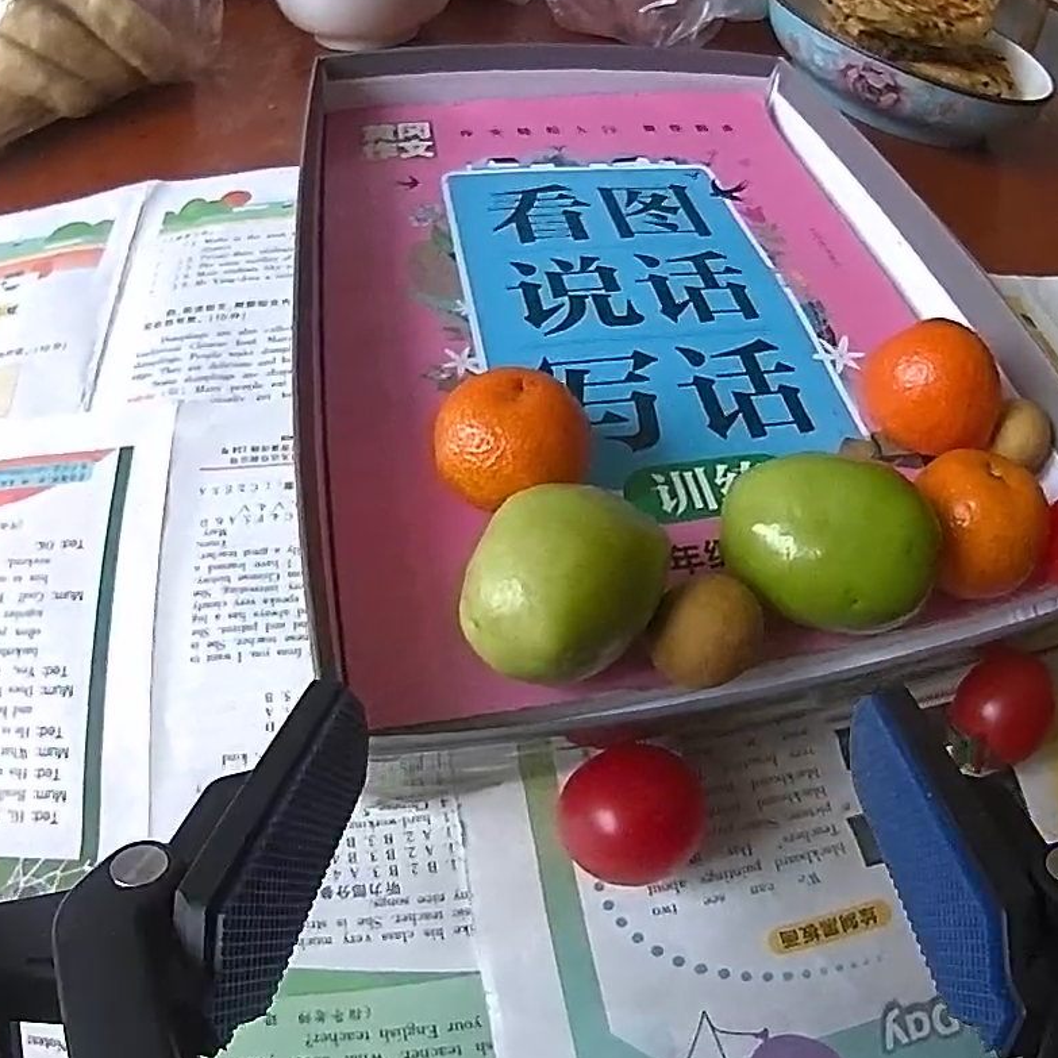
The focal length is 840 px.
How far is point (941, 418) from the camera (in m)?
0.231
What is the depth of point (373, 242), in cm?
28.2
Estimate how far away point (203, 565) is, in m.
0.205
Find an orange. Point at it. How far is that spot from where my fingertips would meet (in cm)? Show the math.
Where the fingertips would meet: pixel (615, 694), depth ≈ 13.1 cm
Orange: pixel (510, 427), depth ≈ 19.7 cm
Ahead = object depth − fingertip depth = 19.7 − 13.1 = 6.6 cm
Right of the fingertips ≈ -2.5 cm
Down from the fingertips ≈ -4.7 cm
Total distance = √(ahead² + right² + down²) = √(6.6² + (-2.5)² + (-4.7)²) = 8.5 cm
